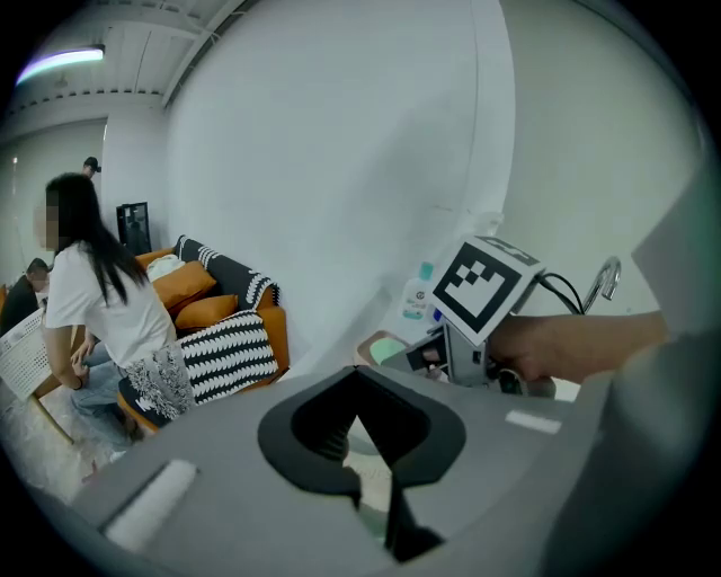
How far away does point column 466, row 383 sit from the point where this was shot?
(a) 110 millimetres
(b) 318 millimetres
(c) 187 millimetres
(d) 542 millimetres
a
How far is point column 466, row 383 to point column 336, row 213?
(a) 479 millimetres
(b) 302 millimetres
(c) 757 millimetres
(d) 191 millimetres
a
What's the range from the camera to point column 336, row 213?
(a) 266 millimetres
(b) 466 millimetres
b
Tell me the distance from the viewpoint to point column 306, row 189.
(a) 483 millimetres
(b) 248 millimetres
a
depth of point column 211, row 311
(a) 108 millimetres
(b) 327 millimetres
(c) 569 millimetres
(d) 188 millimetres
c
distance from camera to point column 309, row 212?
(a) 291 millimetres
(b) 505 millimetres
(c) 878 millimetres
b
